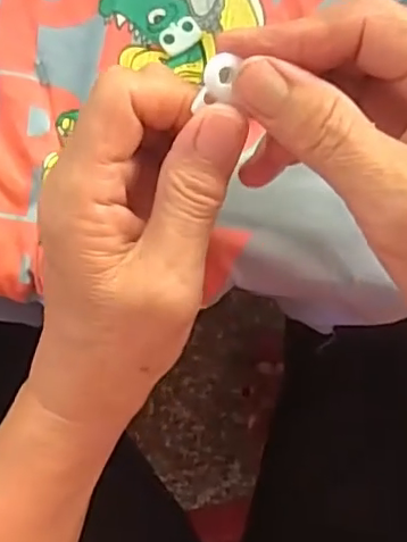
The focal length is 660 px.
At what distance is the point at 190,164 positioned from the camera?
0.21 meters

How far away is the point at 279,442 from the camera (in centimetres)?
45.2

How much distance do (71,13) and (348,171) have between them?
0.540ft

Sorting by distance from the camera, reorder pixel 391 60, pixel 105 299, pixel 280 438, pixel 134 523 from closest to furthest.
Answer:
pixel 391 60 < pixel 105 299 < pixel 134 523 < pixel 280 438

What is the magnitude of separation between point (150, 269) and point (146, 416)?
0.61 meters

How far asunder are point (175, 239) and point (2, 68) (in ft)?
0.43

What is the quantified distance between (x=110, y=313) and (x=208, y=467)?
2.086ft

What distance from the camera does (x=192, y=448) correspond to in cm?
81.1

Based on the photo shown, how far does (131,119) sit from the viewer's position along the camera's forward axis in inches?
8.07

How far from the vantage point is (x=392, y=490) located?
0.39 meters

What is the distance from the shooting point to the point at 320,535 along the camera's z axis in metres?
0.41

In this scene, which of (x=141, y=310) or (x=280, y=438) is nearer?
(x=141, y=310)

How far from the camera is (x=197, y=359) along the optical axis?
82.2 centimetres

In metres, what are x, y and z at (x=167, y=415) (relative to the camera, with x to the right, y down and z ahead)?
(-0.043, 0.172, 0.807)

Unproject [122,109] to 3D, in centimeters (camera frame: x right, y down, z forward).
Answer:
(-2.6, -5.1, 20.2)

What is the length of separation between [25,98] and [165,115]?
10.0cm

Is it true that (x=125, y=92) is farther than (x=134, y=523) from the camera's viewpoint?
No

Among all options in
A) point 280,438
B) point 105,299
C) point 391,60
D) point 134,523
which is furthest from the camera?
point 280,438

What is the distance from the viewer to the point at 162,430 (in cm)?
80.4

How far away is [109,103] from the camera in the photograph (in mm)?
200

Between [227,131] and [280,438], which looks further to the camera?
[280,438]

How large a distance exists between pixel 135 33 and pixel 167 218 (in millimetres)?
117

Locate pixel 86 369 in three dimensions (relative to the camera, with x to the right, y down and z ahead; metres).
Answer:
(-0.040, 0.033, 0.226)
